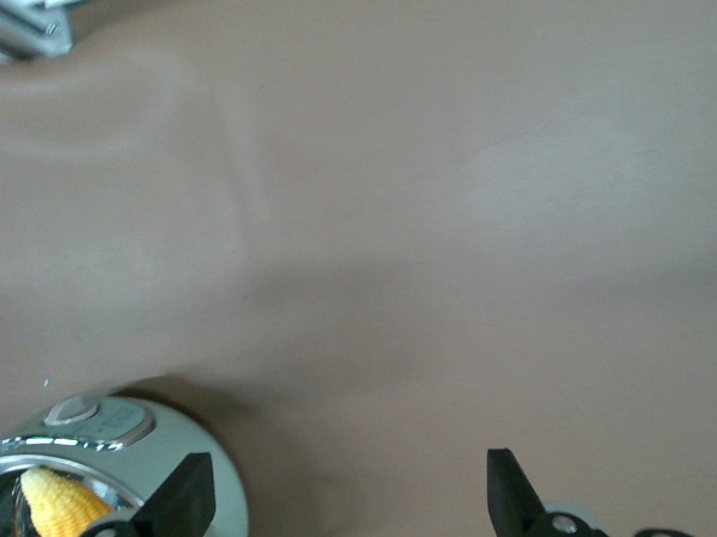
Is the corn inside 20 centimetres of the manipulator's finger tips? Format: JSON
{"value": false}
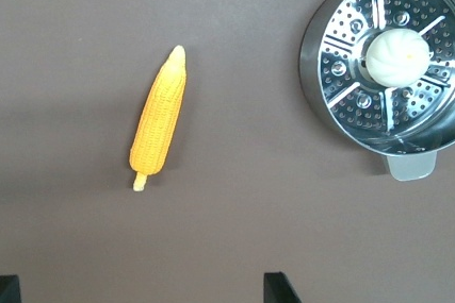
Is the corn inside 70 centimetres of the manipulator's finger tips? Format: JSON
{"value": true}
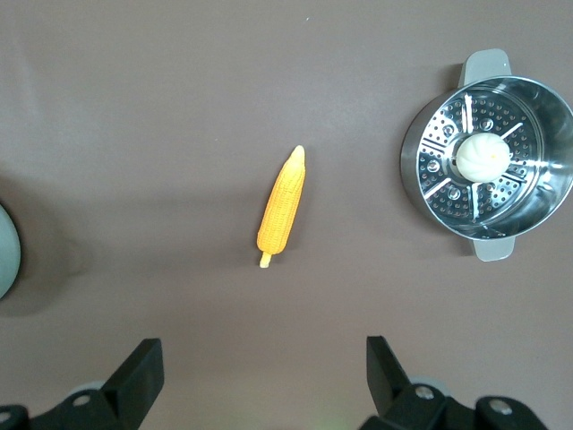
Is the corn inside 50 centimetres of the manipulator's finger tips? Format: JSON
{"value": true}
